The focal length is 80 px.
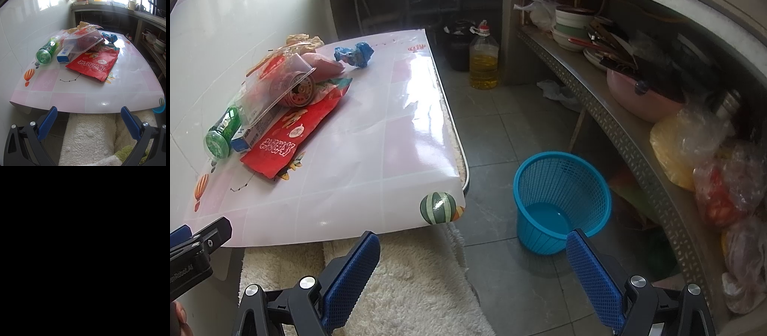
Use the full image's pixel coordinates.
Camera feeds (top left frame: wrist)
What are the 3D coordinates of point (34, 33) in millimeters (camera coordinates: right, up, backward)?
(-317, 323, -361)

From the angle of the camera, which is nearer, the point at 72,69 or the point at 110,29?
the point at 72,69

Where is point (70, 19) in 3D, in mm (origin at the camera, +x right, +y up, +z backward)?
(-201, 953, -878)

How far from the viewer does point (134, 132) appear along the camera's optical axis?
0.057 metres

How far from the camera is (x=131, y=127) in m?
0.066

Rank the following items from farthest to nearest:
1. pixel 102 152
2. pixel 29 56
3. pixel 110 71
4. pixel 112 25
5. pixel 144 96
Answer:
pixel 112 25 → pixel 29 56 → pixel 110 71 → pixel 144 96 → pixel 102 152

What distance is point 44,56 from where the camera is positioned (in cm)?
26.6

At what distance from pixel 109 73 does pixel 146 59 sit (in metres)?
1.244

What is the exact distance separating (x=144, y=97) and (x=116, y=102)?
0.300ft

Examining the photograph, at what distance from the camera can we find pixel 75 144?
14.7 centimetres

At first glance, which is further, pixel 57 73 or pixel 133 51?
pixel 133 51

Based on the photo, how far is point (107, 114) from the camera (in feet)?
0.598

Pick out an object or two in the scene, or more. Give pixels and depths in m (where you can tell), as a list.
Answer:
- clear plastic box (83,40)
- red snack bag (94,64): 0.256 m
- green plastic bottle (47,51): 0.260 m
- table (75,99): 0.189 m
- crumpled blue wrapper (110,37): 0.347 m
- blue-and-white carton (65,55): 0.260 m

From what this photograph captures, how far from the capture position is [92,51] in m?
0.319

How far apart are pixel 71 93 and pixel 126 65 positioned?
0.716ft

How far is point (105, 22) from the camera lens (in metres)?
1.110

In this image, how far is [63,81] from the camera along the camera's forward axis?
0.752ft

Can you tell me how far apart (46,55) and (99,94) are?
23.4 centimetres
